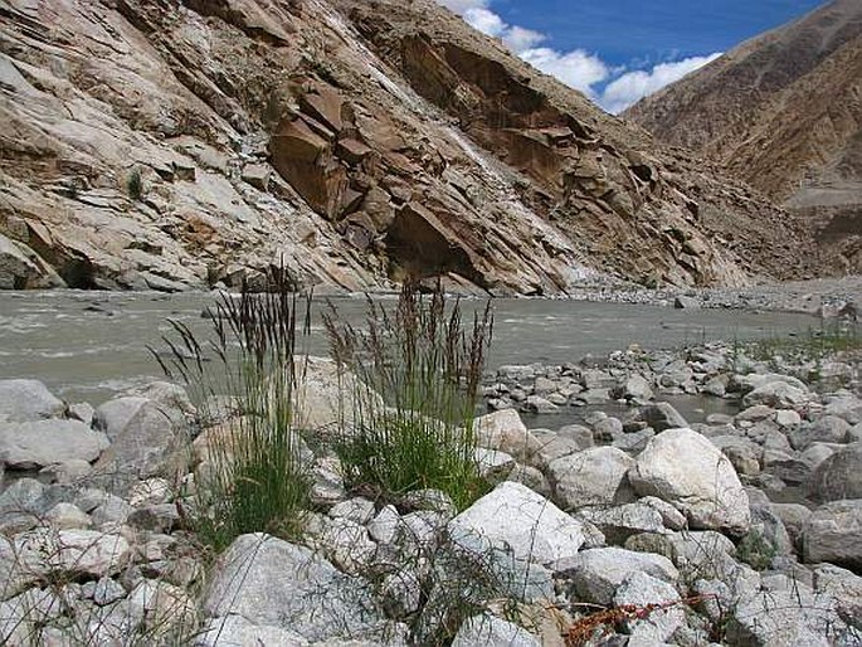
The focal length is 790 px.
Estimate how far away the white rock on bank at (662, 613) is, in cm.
258.8
